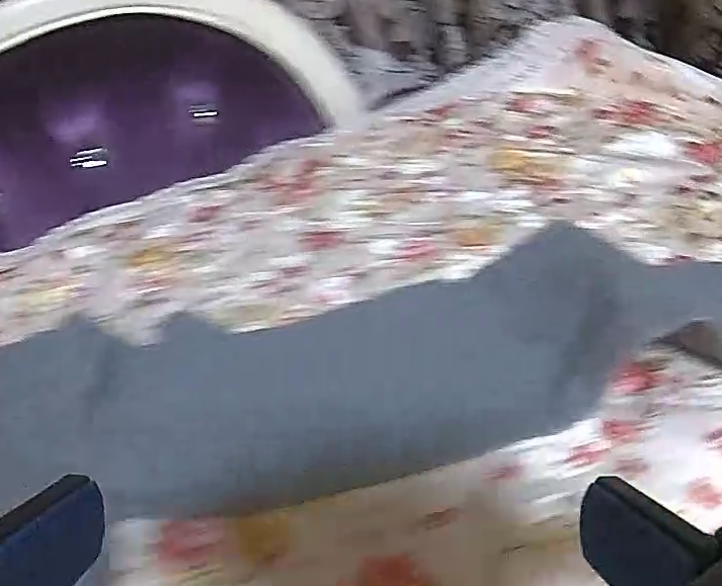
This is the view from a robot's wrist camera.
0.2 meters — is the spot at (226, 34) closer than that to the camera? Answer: Nope
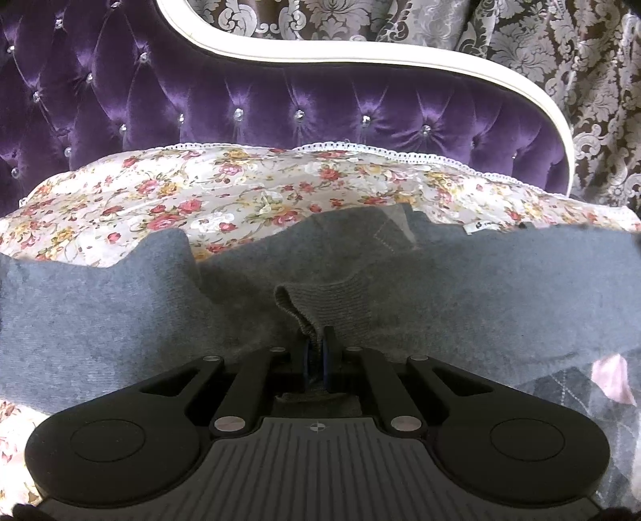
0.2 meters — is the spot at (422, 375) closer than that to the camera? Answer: Yep
